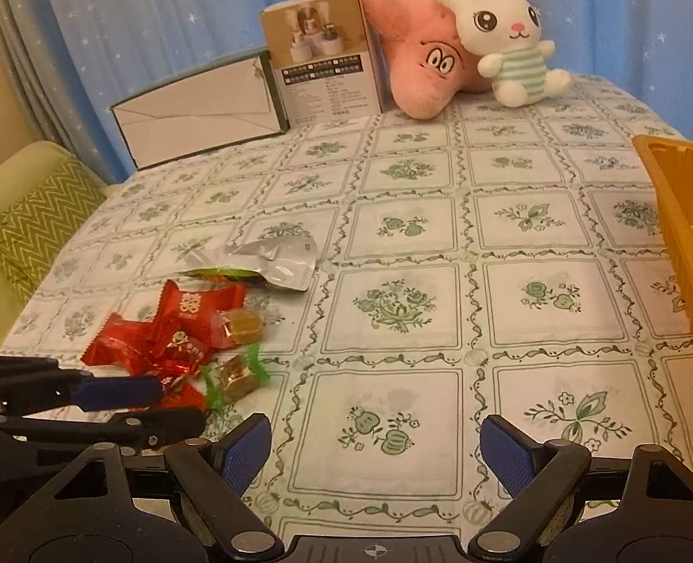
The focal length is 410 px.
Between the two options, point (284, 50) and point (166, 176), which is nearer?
point (284, 50)

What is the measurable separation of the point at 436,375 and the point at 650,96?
2.477ft

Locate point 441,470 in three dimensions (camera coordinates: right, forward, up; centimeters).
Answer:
(4.3, 17.6, -8.6)

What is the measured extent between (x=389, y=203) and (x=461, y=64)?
28.3 centimetres

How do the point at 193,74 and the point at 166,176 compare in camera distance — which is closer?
the point at 193,74

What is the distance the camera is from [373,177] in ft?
1.286

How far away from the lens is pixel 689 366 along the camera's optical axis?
17.3 cm

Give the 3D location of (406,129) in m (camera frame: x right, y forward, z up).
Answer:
(0.069, 0.474, 0.182)

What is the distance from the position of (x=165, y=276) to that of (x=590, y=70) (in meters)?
0.733

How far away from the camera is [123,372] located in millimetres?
277

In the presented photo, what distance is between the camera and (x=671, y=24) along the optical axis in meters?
0.470

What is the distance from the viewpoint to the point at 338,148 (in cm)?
47.2

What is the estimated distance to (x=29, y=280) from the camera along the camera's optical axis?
3.223 feet

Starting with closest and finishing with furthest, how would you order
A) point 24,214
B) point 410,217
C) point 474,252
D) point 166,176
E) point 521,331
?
1. point 521,331
2. point 474,252
3. point 410,217
4. point 166,176
5. point 24,214

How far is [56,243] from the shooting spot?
100.4cm

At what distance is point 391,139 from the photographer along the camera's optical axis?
0.458 metres

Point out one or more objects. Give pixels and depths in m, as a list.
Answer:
- orange tray [684, 225]: 0.169 m
- chevron cushion [34, 219]: 0.967 m

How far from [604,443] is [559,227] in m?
0.176
